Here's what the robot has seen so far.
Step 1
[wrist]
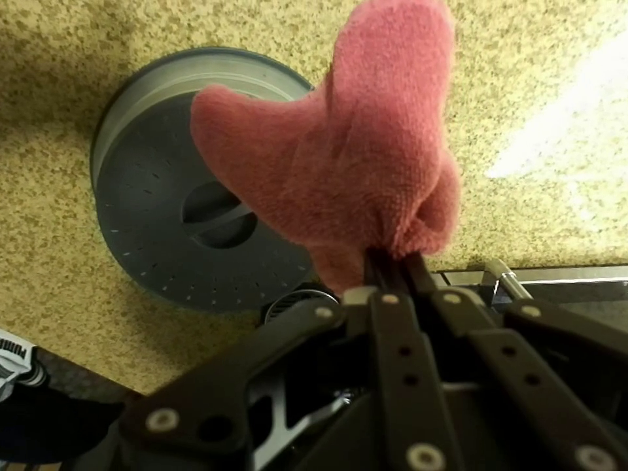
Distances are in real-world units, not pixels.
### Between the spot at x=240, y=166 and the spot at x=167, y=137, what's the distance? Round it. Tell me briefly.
24 centimeters

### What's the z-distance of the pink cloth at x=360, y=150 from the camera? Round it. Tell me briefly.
Approximately 15 centimeters.

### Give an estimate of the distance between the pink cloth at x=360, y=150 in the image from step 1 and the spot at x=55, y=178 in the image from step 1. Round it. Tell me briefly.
Just about 42 centimeters.

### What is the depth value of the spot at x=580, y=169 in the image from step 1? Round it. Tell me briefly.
Approximately 53 centimeters.

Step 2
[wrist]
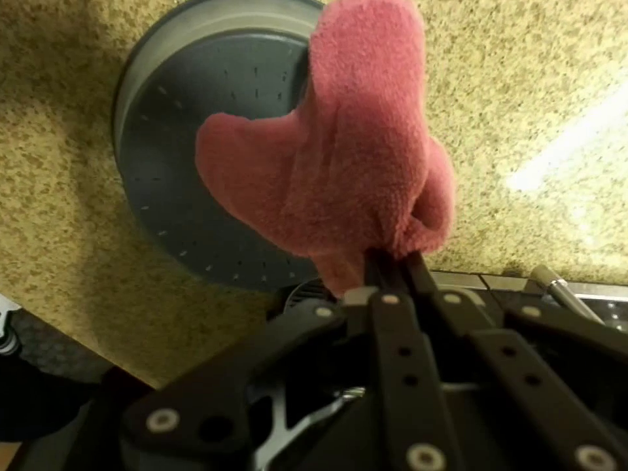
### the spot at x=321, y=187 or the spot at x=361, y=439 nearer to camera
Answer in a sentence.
That would be the spot at x=361, y=439.

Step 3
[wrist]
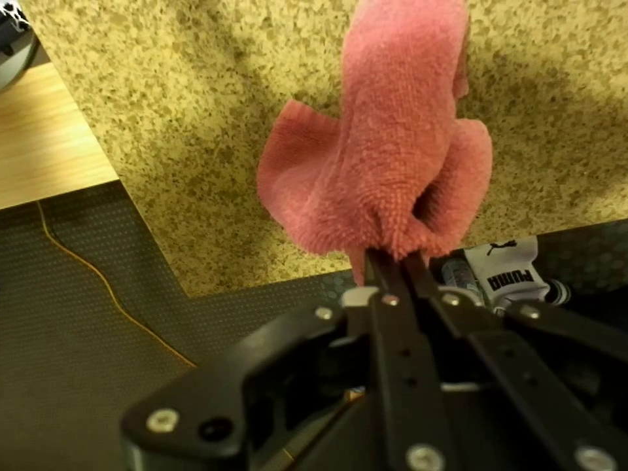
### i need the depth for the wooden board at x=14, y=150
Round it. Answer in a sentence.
I'd estimate 52 centimeters.

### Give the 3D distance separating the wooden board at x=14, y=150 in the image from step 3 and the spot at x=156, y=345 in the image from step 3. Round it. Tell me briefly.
Roughly 141 centimeters in a straight line.

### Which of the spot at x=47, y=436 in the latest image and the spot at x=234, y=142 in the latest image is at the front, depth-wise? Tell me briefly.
Looks like the spot at x=234, y=142 in the latest image.

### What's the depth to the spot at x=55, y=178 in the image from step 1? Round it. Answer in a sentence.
That's 48 centimeters.

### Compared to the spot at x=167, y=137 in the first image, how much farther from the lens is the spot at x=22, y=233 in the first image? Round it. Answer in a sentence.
Depth difference is 11 centimeters.

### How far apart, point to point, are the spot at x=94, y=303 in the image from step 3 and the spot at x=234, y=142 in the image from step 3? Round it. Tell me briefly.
158 centimeters

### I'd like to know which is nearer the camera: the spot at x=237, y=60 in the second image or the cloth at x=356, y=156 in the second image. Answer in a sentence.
The cloth at x=356, y=156 in the second image is closest.

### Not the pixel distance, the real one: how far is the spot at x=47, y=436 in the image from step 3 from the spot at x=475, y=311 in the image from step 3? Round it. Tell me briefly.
roughly 262 centimeters

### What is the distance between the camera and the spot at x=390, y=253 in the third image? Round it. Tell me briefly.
16 centimeters.

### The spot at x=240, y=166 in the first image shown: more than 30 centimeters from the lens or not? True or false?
false

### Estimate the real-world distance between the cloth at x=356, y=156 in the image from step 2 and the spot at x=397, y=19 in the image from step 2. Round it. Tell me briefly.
Roughly 5 centimeters in a straight line.

